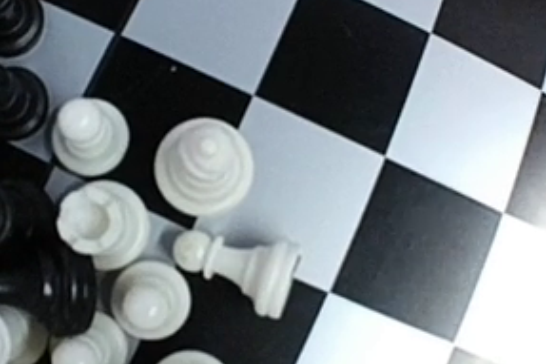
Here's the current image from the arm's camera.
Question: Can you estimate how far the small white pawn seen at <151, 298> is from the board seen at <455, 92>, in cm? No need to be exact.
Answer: 8

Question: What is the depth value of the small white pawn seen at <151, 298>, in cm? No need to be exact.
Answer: 12

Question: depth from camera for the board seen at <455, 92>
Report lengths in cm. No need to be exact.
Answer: 14

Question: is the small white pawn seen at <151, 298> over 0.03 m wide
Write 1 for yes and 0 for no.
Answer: 0

